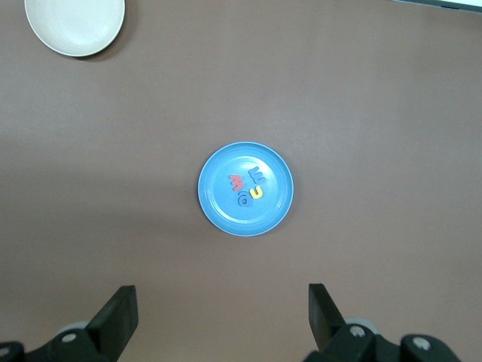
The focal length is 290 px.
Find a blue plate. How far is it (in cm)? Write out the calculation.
Location: (245, 186)
Opposite edges: (198, 189), (293, 189)
Size in pixels = 293 - 198 = 95 px
Real size: about 19.7 cm
Depth = focal length * real size / size in pixels = 290 * 19.7 / 95 = 60.1 cm
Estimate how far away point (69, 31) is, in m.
0.601
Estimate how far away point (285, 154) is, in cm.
62.0
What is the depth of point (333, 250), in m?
0.637
